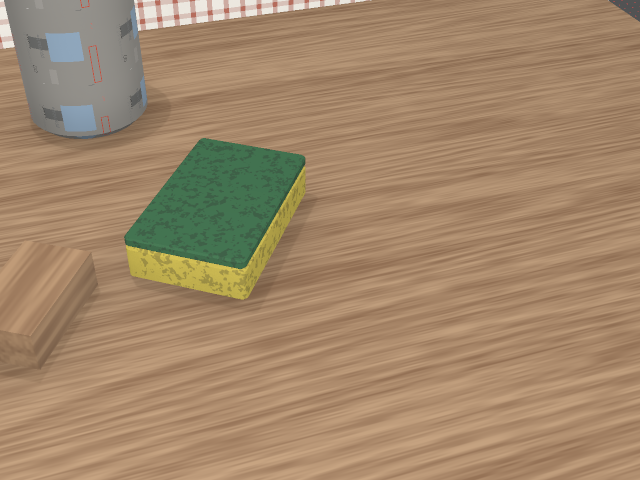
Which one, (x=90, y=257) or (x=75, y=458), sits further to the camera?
(x=90, y=257)

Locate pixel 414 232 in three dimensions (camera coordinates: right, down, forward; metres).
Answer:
(0.059, -0.005, 0.532)

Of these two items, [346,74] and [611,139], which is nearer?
[611,139]

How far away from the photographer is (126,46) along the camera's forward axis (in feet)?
1.932

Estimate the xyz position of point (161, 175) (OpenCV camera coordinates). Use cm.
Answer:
(-10.7, -4.4, 57.9)

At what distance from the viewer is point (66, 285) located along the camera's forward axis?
1.489 feet

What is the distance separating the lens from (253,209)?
500mm

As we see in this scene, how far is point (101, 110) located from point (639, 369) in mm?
387

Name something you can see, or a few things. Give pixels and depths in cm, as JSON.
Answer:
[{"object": "sponge", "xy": [217, 218], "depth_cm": 49.3}]

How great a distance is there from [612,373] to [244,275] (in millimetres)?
200

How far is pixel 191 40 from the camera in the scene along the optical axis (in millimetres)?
741

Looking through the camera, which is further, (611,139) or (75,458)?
(611,139)

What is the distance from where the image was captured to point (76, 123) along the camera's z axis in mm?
599

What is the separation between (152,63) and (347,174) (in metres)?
0.225

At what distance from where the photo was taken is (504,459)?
398 millimetres

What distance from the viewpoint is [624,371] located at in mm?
442

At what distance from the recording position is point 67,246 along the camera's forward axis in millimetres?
518

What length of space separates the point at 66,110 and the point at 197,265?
191 millimetres
